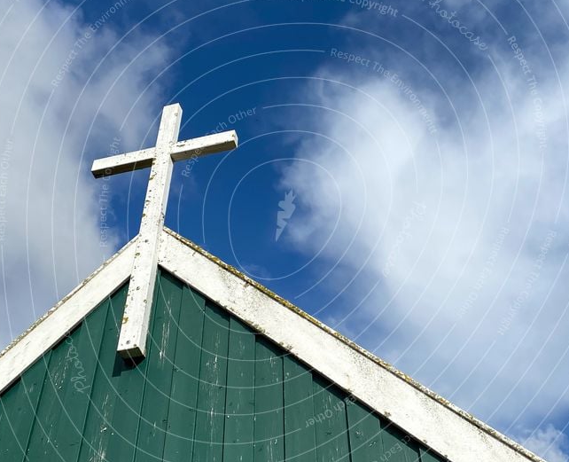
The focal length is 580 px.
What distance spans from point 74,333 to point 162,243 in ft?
3.33

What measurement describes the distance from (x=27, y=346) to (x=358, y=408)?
2805 mm

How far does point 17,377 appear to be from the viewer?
4.59 metres

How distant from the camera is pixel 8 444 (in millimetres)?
4191

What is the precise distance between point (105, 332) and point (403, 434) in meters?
2.41

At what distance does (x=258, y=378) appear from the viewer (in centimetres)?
400

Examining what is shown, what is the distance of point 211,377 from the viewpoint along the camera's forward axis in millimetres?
4058

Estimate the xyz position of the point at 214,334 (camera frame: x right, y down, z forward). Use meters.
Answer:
(-0.52, 0.77, 4.29)

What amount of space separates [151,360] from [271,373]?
94cm

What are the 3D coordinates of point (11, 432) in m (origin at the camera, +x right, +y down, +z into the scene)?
(-2.02, 1.49, 4.25)

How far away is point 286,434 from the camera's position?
3.70 m

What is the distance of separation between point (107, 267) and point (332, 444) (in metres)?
2.47

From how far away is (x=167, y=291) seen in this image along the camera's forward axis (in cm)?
467

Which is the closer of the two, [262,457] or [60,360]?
[262,457]

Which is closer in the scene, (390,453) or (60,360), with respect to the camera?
(390,453)

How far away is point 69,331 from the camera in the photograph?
468cm

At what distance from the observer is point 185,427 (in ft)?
12.6

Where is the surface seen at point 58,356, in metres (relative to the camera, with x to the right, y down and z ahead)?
(-1.80, 1.00, 4.58)

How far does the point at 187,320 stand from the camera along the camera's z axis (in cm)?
445

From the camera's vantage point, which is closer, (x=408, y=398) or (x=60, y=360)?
(x=408, y=398)

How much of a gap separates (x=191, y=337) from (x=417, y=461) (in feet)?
5.99
